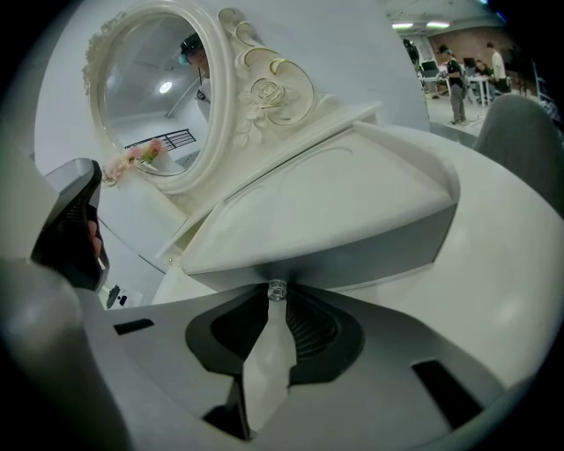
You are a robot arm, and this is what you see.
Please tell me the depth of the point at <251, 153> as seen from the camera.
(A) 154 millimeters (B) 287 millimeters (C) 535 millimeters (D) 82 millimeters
B
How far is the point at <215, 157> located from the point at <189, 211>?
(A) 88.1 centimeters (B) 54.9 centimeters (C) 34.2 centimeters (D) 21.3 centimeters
D
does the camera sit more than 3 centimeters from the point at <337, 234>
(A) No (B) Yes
B
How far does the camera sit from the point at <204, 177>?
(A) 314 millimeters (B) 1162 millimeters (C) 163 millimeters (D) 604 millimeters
A
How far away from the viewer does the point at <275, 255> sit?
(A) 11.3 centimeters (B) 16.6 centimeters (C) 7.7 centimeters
C
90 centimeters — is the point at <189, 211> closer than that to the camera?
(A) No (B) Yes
B
